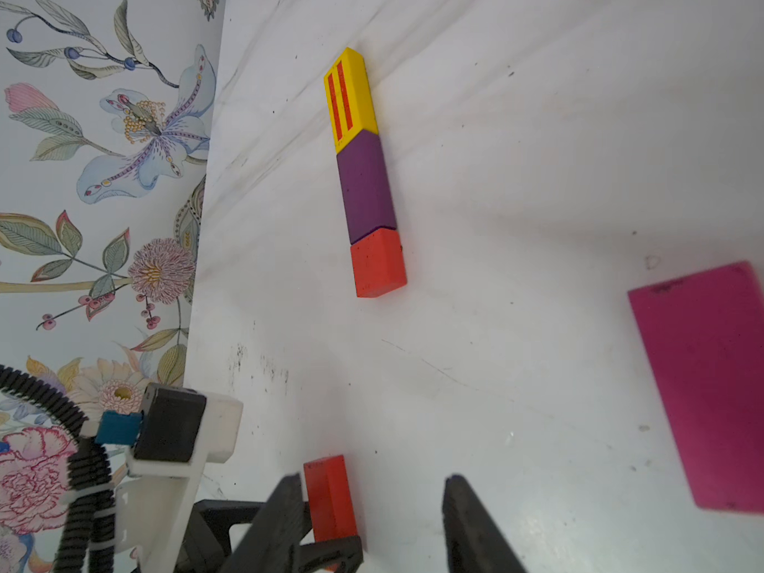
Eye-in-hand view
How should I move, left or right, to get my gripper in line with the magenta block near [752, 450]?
Right, that's it.

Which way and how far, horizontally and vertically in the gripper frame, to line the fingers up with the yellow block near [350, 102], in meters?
Shift 0.014 m to the left and 0.081 m up.

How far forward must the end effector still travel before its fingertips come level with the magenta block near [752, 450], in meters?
The magenta block near [752, 450] is 0.006 m ahead.

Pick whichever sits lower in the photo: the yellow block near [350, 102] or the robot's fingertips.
The robot's fingertips are lower in the photo.

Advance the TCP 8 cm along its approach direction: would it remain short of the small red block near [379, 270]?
Yes

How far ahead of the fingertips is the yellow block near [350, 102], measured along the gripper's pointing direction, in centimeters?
19.1 cm or so.

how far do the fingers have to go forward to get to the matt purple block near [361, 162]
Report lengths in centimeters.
16.6 cm ahead.

